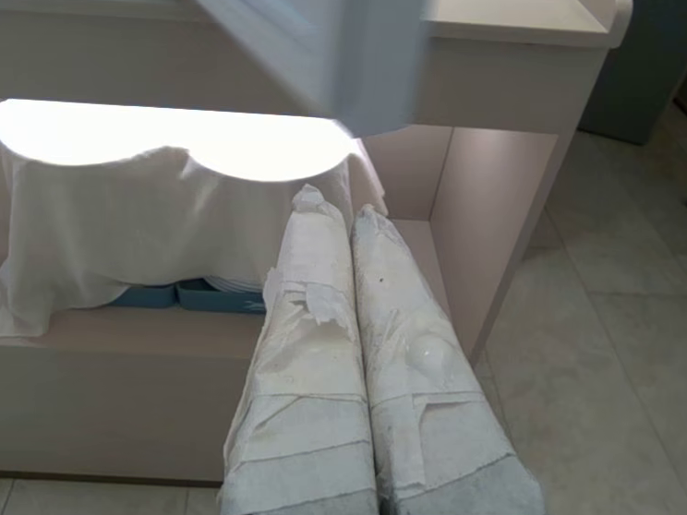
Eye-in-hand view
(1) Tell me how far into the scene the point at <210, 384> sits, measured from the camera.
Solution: 35.5 in
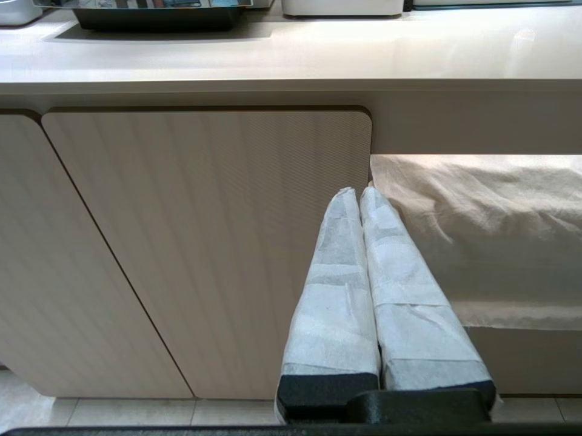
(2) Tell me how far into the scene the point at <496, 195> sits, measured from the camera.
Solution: 29.8 in
